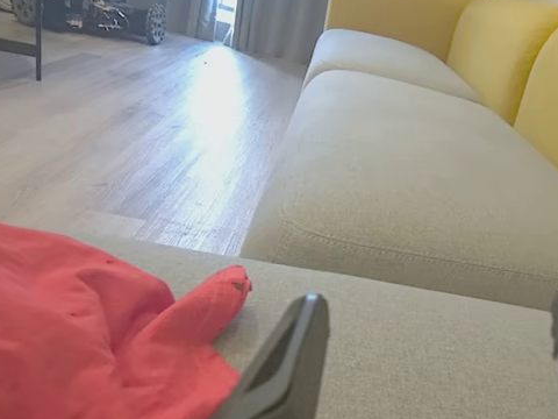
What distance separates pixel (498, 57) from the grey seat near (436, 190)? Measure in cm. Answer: About 132.0 centimeters.
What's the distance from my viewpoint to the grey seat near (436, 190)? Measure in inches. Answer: About 29.5 inches.
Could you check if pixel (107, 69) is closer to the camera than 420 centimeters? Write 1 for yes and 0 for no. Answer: 1
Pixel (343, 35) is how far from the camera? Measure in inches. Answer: About 99.8 inches.
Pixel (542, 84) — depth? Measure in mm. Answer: About 1443 millimeters.
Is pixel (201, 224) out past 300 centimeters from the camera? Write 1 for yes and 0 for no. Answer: 0
